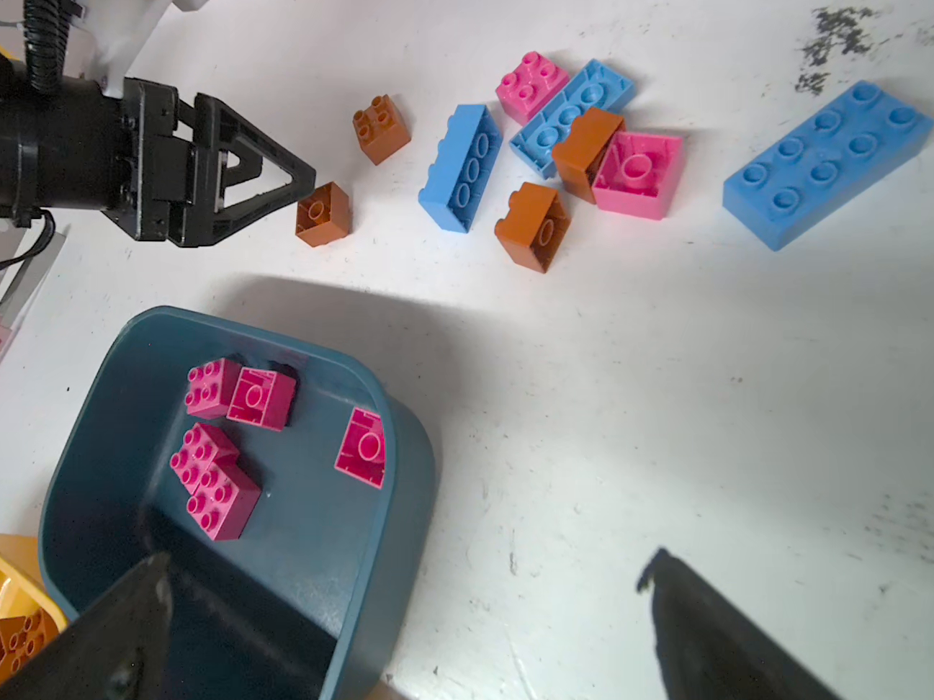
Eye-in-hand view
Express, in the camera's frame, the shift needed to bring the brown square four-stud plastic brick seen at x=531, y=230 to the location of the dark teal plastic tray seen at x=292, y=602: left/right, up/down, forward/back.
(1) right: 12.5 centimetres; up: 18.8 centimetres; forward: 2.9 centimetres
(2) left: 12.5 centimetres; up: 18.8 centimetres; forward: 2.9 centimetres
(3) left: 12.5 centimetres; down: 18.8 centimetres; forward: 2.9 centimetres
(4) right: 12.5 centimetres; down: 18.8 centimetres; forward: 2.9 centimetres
3
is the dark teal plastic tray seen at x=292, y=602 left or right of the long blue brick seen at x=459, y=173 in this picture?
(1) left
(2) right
1
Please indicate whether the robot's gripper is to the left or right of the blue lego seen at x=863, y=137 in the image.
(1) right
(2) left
2
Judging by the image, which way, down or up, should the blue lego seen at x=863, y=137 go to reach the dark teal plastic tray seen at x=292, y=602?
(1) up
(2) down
2
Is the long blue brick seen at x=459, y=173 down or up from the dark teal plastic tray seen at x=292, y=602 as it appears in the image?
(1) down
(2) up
2
